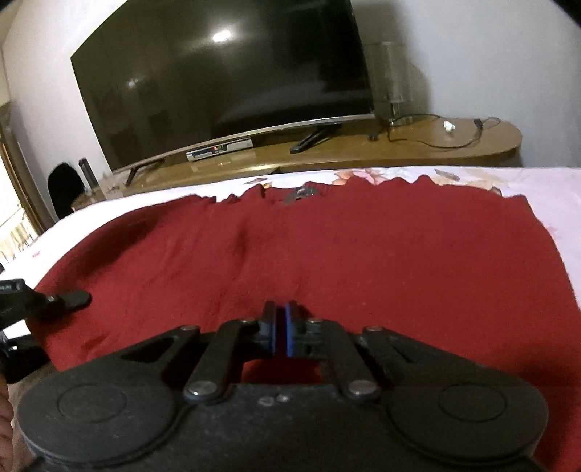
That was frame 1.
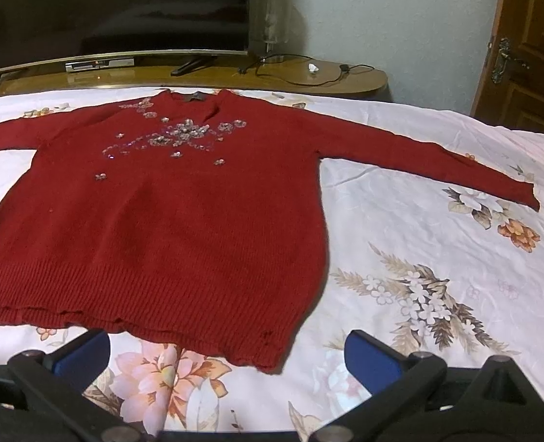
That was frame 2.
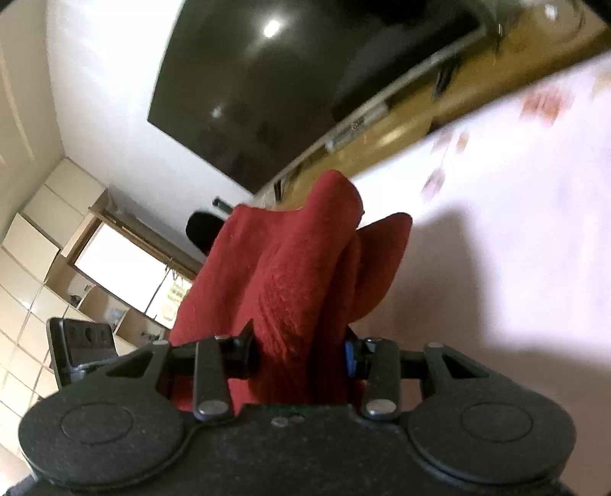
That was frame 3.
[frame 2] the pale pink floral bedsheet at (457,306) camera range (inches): 13.1
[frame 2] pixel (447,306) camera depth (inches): 13.1
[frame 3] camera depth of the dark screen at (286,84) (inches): 31.0
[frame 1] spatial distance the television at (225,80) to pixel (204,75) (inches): 3.1
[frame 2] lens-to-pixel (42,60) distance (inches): 41.7
